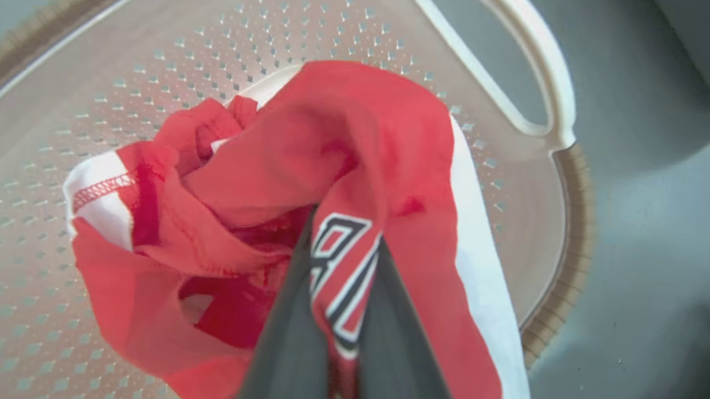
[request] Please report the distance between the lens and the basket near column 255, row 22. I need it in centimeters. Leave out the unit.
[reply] 19.7
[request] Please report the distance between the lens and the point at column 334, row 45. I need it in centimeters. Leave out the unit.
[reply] 21.8
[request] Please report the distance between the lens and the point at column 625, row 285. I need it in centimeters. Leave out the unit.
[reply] 33.2
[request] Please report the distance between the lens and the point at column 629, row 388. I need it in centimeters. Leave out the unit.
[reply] 33.7
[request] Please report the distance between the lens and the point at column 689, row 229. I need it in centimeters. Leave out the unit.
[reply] 33.9
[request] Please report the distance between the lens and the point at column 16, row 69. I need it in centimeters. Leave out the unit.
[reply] 12.8
